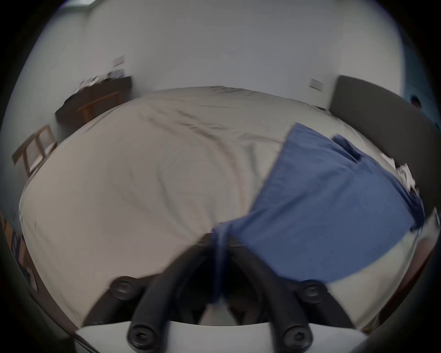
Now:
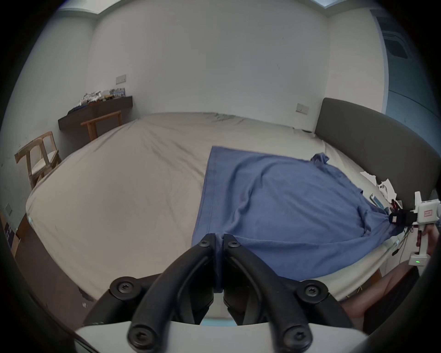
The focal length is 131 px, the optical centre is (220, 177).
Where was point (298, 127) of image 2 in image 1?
[312, 104]
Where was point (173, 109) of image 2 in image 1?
[175, 85]
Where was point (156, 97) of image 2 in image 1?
[156, 75]
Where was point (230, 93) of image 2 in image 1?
[238, 66]
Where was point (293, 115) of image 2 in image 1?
[306, 90]
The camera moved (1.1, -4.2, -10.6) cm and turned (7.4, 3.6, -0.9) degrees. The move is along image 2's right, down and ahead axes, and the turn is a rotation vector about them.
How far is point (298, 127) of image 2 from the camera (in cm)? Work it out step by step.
Same point in image 1: (312, 104)
Lens distortion: too large to triangulate
Estimated depth ≈ 132.9 cm
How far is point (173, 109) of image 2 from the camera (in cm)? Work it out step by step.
Same point in image 1: (175, 85)
Lens distortion: too large to triangulate
Estimated depth ≈ 124.8 cm
